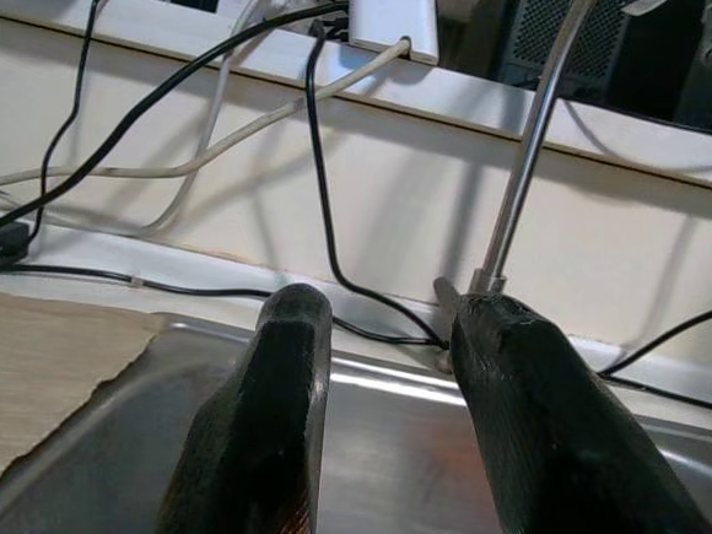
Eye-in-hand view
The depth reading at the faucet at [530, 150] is 37.6cm.
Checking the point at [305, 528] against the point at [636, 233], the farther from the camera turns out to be the point at [636, 233].
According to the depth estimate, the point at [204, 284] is 45.6cm from the camera.
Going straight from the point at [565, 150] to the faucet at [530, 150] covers 7.8cm.
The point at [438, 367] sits 42.5cm from the camera.
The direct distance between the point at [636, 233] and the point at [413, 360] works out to 24.6cm.
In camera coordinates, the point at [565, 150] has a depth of 43.3cm.
